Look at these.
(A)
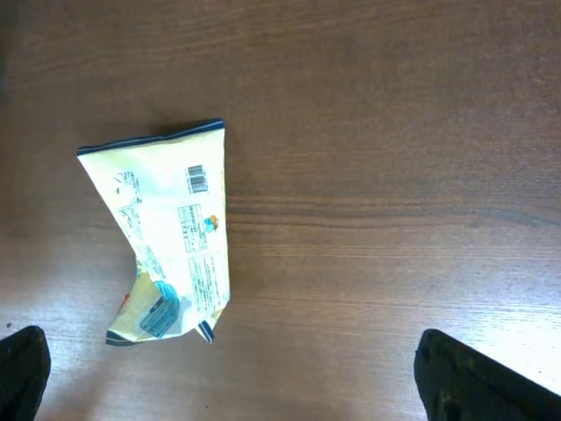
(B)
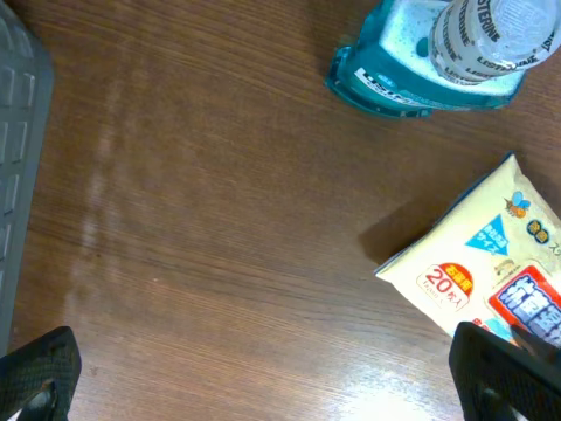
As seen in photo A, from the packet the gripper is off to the right.
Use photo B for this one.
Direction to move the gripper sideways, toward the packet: right.
